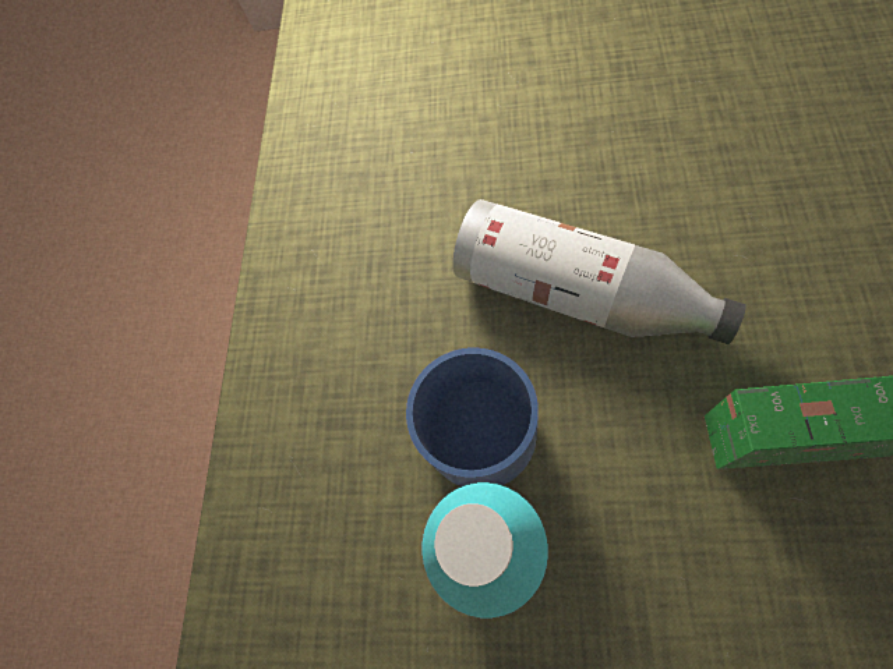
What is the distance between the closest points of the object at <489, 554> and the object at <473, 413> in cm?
~1.2 centimeters

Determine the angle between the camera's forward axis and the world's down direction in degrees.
~24°

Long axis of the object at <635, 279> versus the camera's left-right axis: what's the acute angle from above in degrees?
~25°

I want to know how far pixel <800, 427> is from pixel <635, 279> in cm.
~13.0 centimeters

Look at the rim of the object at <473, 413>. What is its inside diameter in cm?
~7.6 centimeters

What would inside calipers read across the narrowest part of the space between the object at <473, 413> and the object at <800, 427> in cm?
~11.7 centimeters

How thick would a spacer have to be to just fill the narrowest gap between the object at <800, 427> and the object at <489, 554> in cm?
~12.9 centimeters

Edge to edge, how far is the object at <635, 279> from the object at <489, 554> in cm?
~14.2 centimeters

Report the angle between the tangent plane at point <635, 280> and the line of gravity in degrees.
~75°

